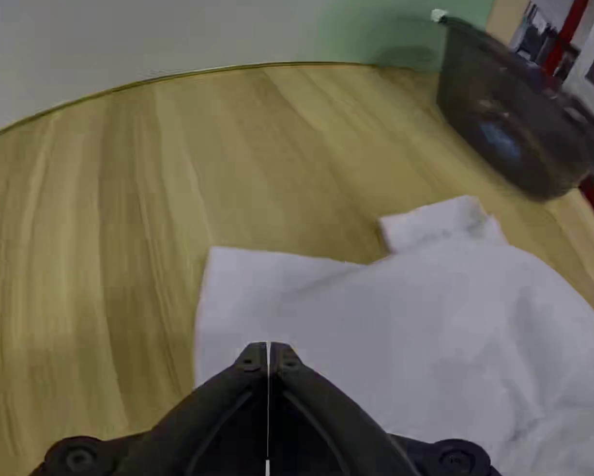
The range from the camera to the spot at pixel [53, 317] is 13.5 centimeters.
Between the spot at pixel [53, 317] and the spot at pixel [98, 115], the distance is 24.0 centimeters.
The spot at pixel [235, 432] has a depth from the camera of 7.0 centimeters.
Of the spot at pixel [81, 129] and the spot at pixel [267, 309], the one with the larger depth is the spot at pixel [81, 129].
